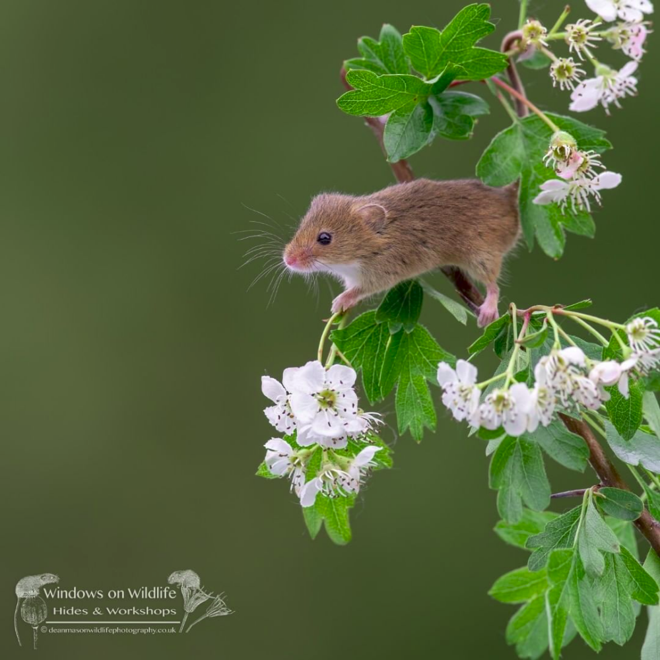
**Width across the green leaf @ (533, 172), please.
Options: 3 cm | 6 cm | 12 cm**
3 cm

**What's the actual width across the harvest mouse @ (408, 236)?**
2 cm

